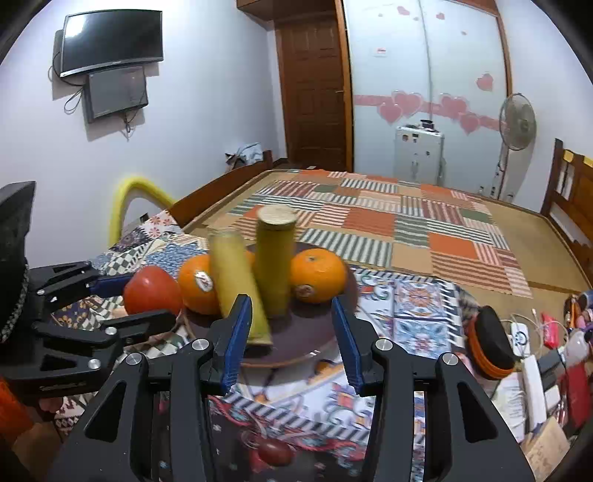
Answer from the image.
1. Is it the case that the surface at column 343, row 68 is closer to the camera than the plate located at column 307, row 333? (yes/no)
No
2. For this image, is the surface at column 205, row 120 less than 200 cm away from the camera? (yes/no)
Yes
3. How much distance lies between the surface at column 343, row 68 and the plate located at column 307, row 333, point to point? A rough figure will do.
Estimated: 206 cm.
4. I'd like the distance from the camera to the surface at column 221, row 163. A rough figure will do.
Maybe 187 cm.
